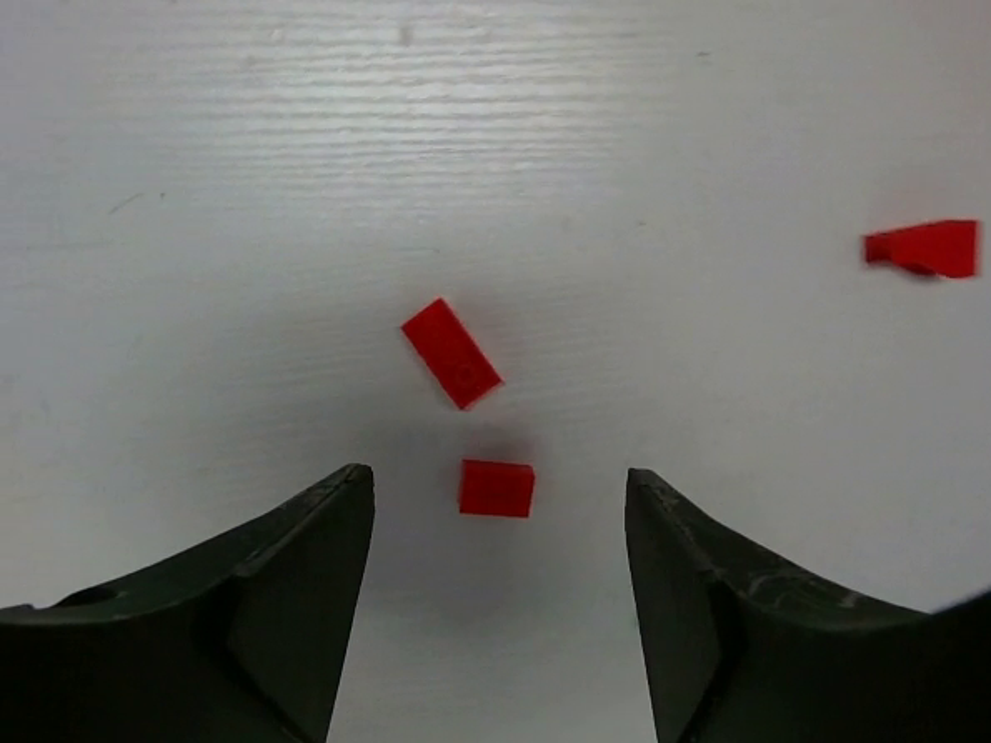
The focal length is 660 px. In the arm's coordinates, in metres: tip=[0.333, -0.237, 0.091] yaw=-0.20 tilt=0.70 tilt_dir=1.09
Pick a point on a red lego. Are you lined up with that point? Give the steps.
Red lego: at (450, 350)
Spot straight below the gripper: (457, 410)
Offset right in the image ≈ -0.003 m
Offset up in the image ≈ 0.021 m
Image right, in the arm's axes = (cos(yaw), sin(yaw)) = (cos(-0.20), sin(-0.20)) = (0.980, -0.199)
Image up, in the arm's axes = (-sin(yaw), cos(yaw)) = (0.199, 0.980)
Move = offset right * image right + offset up * image up = -0.003 * (0.980, -0.199) + 0.021 * (0.199, 0.980) = (0.001, 0.021) m
Target = tip + move = (0.333, -0.237) + (0.001, 0.021) = (0.334, -0.216) m
Length of the move = sqrt(0.001^2 + 0.021^2) = 0.021 m
Lined up (within 0.02 m)? 0.021 >= 0.02, so no
